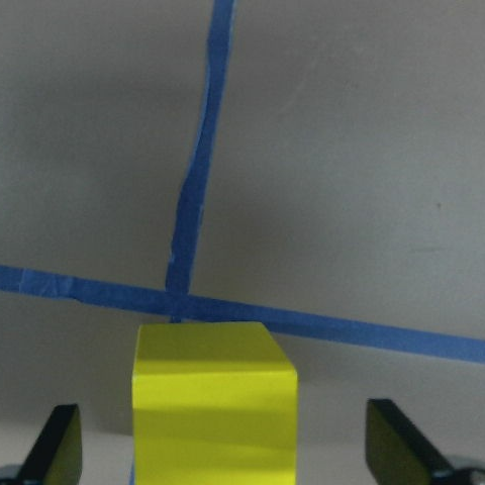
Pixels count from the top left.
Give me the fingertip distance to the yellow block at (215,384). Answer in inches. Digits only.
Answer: 1.1
